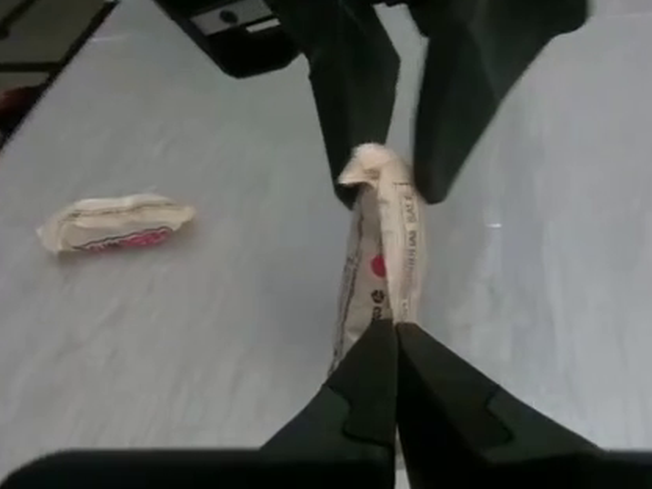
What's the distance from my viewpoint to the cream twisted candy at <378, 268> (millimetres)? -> Depth: 112 mm.
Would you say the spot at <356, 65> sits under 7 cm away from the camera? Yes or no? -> no
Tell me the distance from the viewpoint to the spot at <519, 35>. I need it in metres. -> Approximately 0.131 m.
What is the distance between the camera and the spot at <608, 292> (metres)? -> Somewhere near 0.227 m.
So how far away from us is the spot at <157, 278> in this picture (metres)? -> It's about 0.264 m away.
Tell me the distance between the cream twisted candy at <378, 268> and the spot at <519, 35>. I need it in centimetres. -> About 7.4 cm.
